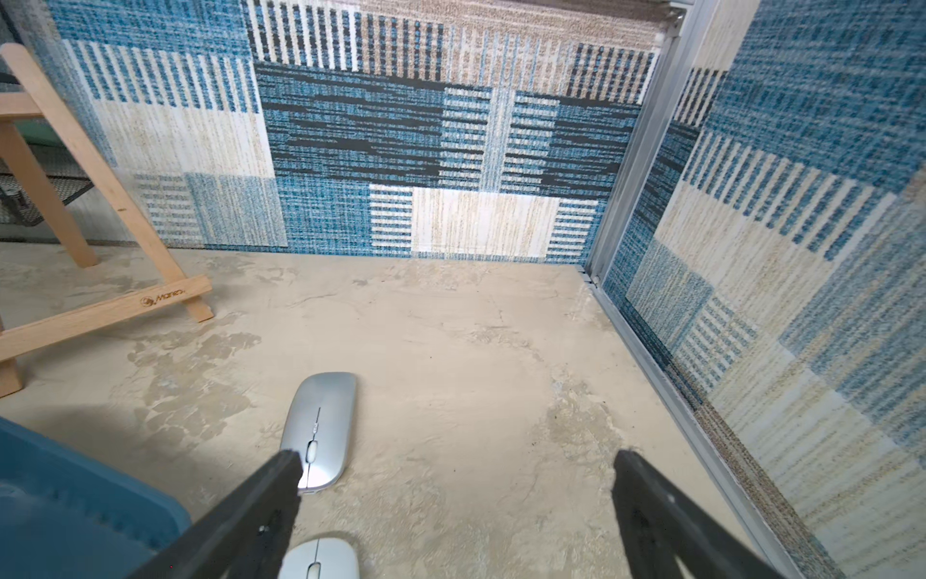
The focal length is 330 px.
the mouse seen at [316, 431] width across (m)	0.059
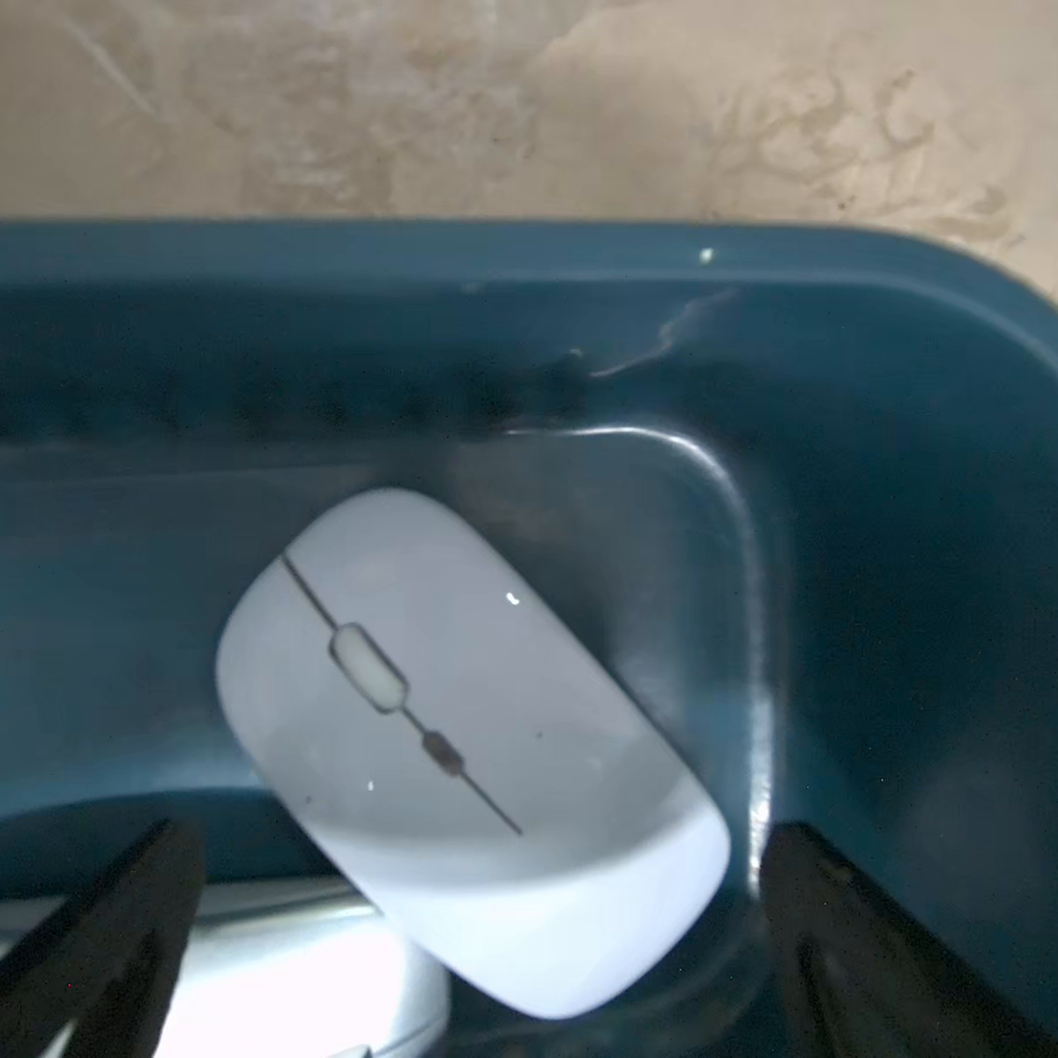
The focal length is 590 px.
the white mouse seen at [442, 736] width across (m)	0.055
